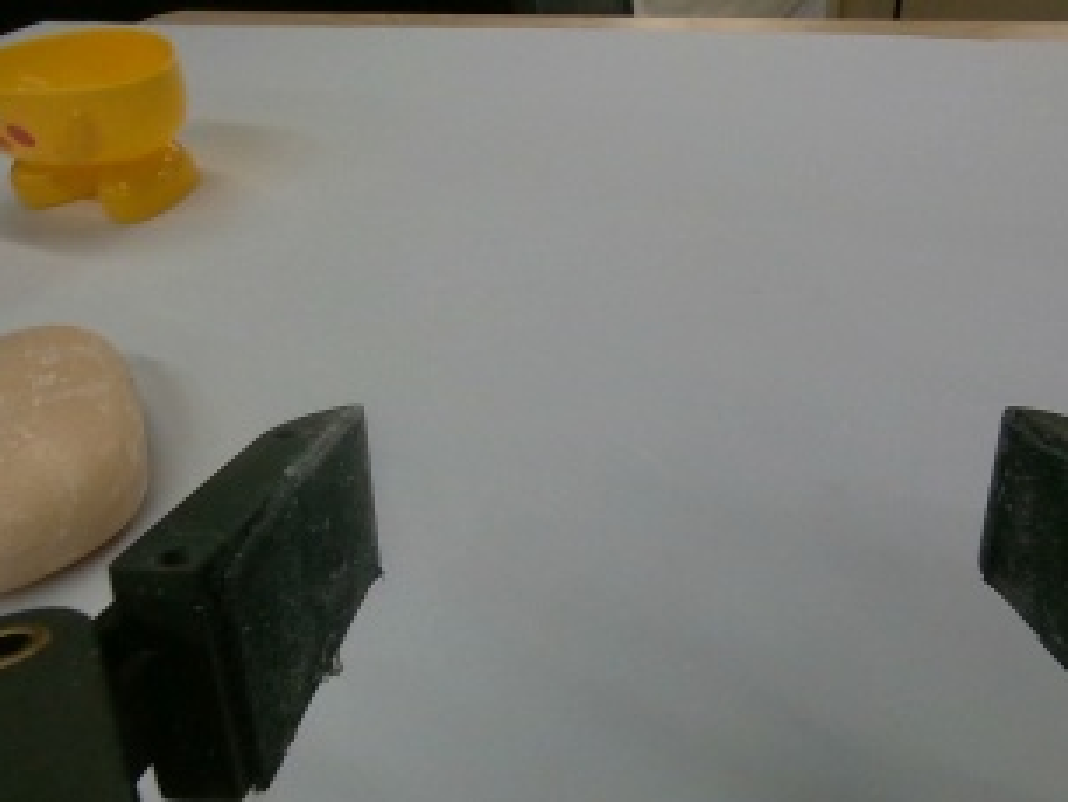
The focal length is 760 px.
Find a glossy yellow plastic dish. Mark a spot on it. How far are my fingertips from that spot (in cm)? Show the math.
Where the fingertips would meet: at (678, 450), depth ~ 11.2 cm
Glossy yellow plastic dish: at (64, 99), depth ~ 27.4 cm
Ahead = object depth - fingertip depth = 27.4 - 11.2 = 16.2 cm
Right of the fingertips ~ -21.0 cm
Down from the fingertips ~ -11.8 cm
Distance = sqrt(ahead**2 + right**2 + down**2) = sqrt(16.2**2 + (-21.0)**2 + (-11.8)**2) = 29.0 cm
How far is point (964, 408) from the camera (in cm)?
18.2
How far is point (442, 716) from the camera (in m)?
0.14
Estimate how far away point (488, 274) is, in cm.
25.0
